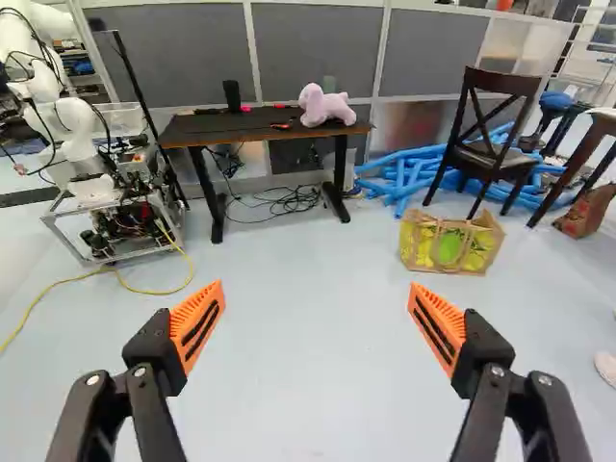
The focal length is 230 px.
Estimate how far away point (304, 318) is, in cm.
109.4
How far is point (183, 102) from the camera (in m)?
1.414
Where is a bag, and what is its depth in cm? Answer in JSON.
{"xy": [435, 244], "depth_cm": 126.9}
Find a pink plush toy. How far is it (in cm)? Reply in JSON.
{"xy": [321, 106], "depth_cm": 116.4}
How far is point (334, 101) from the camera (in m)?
1.196
